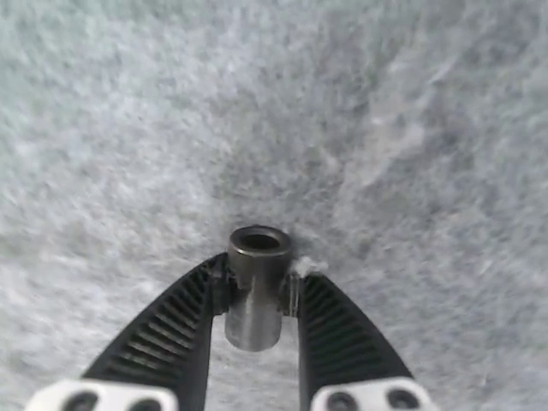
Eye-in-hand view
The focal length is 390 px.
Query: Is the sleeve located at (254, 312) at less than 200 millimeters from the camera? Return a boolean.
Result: true
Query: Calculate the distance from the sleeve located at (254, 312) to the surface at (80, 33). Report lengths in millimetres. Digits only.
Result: 88
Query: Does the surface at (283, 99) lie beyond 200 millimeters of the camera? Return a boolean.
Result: false
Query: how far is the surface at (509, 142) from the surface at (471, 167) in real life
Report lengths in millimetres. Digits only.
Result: 11
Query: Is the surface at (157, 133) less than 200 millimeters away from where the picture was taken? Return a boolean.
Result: true
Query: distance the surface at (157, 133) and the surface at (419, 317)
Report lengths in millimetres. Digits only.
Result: 101
